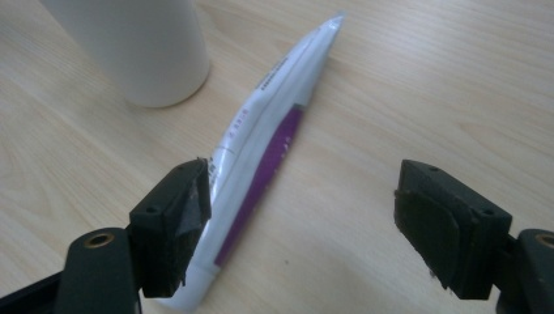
The spot at <335, 191> and the spot at <380, 266>: distance?
[A] 3 cm
[B] 5 cm
B
For the spot at <448, 101> and the spot at <120, 50>, whose distance to the camera is larger?
[A] the spot at <448, 101>
[B] the spot at <120, 50>
A
which one closer to camera, the spot at <380, 266> or the spot at <397, 89>?
[A] the spot at <380, 266>
[B] the spot at <397, 89>
A
Say the depth of the spot at <158, 220>.
[A] 3 cm
[B] 2 cm
[C] 6 cm
C
how far between the spot at <120, 50> and the spot at <397, 89>
[A] 10 cm
[B] 18 cm
B
depth of the spot at <383, 136>
[A] 41 cm
[B] 28 cm
[C] 18 cm
[D] 62 cm
C
what is distance between the spot at <383, 136> and the spot at <448, 101>
[A] 6 cm
[B] 3 cm
A
